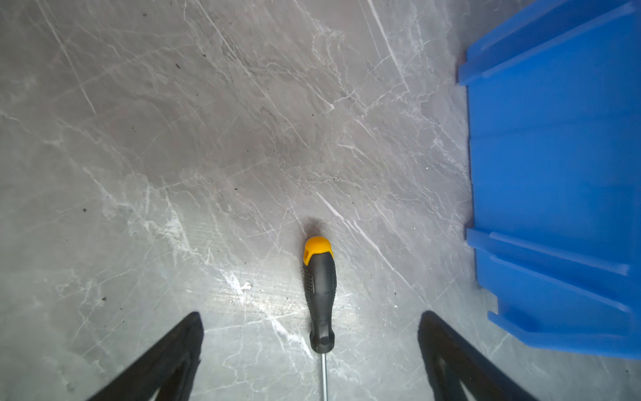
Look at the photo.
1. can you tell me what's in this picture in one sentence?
a screwdriver with a black and yellow handle lies on a grey marbled surface between two dark gripper fingers, with part of a blue plastic bin on the right.
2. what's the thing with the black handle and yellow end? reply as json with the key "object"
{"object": "screwdriver"}
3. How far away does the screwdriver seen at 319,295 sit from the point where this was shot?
0.169 metres
